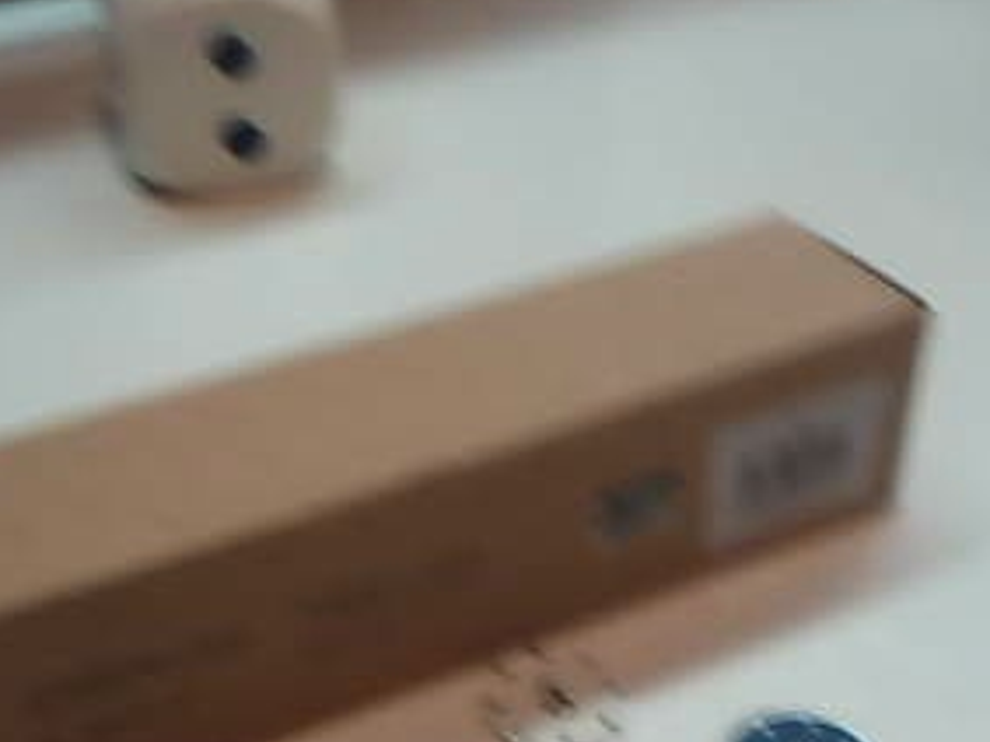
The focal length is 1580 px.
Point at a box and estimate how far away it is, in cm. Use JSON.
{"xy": [106, 603], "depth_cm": 34.6}
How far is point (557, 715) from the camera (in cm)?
40.3
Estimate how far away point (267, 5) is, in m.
0.573
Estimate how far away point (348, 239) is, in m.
0.589
